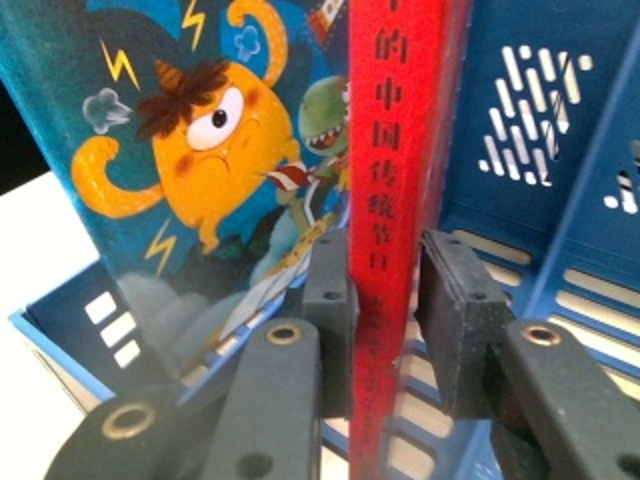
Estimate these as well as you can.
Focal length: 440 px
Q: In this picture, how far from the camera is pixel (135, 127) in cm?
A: 17.6 centimeters
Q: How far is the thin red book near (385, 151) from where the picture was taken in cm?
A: 7.2 centimeters
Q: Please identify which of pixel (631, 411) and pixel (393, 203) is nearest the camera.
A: pixel (631, 411)
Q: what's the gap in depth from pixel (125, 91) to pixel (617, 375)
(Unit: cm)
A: 6.1 centimeters
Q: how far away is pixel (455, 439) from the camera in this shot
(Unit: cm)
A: 20.6 centimeters
